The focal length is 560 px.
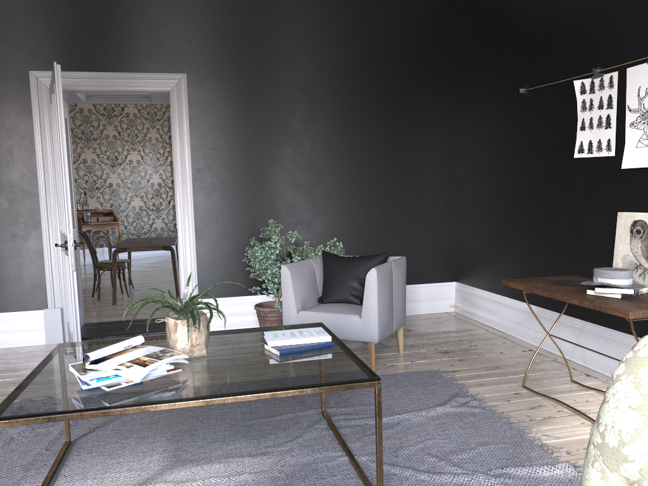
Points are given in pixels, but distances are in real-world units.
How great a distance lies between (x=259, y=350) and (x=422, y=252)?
3701 mm

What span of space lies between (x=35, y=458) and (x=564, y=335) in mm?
3710

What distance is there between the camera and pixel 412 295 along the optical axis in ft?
20.1

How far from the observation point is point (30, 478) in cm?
268

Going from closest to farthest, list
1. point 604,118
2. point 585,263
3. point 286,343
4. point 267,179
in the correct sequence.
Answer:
1. point 286,343
2. point 604,118
3. point 585,263
4. point 267,179

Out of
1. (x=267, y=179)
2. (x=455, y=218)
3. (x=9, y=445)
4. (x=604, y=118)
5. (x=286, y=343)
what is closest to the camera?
(x=286, y=343)

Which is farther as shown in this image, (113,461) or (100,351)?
(113,461)

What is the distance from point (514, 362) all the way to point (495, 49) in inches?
113

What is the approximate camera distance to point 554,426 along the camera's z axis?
309 centimetres

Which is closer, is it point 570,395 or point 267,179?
point 570,395

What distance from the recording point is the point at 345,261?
4.47 metres

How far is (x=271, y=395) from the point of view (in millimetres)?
2165

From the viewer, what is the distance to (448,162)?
240 inches

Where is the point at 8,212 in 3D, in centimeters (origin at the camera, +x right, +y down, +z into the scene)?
(-291, -38, 518)

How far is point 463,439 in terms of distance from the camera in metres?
2.96

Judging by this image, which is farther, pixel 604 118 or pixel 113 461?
pixel 604 118

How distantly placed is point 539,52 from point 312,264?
2508mm

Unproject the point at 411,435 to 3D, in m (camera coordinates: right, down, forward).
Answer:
(0.47, 0.98, 3.02)

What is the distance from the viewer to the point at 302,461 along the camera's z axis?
277 cm

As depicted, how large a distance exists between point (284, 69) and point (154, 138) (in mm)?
9018

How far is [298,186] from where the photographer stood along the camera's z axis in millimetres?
5753

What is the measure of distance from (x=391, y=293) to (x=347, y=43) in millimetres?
2908

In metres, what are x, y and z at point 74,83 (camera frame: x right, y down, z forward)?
(-2.31, -1.58, 5.19)
